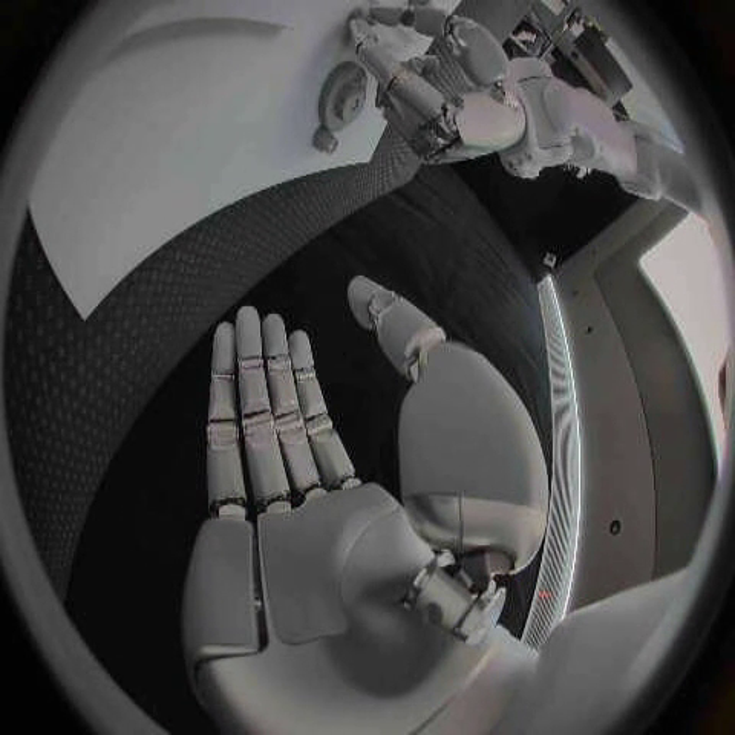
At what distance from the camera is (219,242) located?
0.15m

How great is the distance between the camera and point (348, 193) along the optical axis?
0.32 metres

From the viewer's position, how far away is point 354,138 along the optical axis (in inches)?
8.13

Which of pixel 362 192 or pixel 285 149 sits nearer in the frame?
pixel 285 149

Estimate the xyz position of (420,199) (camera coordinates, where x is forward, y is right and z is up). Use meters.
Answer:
(1.357, 0.449, 1.034)

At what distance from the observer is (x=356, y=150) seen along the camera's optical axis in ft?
0.76

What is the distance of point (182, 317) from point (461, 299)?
1277 mm

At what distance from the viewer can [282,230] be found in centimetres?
23.3

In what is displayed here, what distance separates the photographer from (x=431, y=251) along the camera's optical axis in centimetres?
119.4

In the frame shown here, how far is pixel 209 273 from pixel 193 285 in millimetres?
19

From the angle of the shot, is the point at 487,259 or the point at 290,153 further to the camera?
the point at 487,259

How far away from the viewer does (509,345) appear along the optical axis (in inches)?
47.91

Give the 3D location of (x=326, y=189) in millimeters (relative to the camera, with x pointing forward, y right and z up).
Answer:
(255, -52, 207)

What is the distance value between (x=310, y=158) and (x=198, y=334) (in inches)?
8.00

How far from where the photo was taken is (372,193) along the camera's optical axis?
41.9 centimetres

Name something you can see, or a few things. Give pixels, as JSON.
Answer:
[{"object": "desk", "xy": [172, 149]}]

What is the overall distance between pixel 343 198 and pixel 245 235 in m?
0.21

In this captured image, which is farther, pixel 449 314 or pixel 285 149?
pixel 449 314
